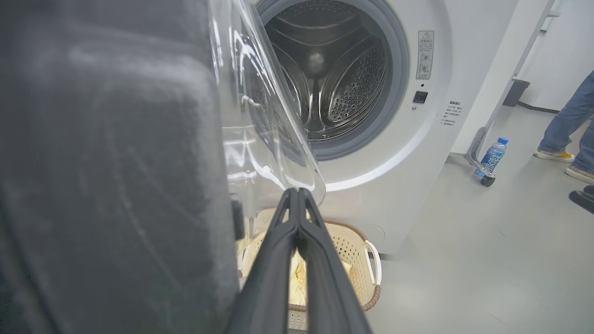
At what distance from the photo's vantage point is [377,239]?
598 millimetres

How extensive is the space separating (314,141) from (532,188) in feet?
4.07

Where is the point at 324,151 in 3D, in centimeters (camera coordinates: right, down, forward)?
(6.0, -1.8, 49.7)

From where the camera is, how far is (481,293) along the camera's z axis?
58.0cm

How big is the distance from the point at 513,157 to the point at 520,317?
3.887ft

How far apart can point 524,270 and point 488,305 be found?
225mm

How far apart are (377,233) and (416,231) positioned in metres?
0.26

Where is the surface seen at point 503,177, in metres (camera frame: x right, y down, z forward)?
(1.044, 0.090, 1.121)

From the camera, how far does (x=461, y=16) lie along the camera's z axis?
33.6cm

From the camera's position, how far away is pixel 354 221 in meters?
0.57

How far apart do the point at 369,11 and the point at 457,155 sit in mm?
1108

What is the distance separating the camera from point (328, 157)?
0.50 meters

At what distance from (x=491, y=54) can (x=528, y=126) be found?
2.35 metres

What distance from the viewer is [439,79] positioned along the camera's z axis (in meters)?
0.40

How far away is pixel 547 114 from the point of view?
2435 millimetres

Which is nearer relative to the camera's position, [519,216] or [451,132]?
[451,132]

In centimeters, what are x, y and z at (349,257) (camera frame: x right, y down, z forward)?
(13.0, 24.0, 56.2)

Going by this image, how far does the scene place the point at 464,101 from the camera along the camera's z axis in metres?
0.40

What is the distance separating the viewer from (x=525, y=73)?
2659 mm

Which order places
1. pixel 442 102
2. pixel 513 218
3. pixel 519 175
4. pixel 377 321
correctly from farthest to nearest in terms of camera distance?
pixel 519 175, pixel 513 218, pixel 377 321, pixel 442 102

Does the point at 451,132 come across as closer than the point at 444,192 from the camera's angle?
Yes

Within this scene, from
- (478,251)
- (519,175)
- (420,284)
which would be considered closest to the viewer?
(420,284)

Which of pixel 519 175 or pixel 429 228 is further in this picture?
pixel 519 175
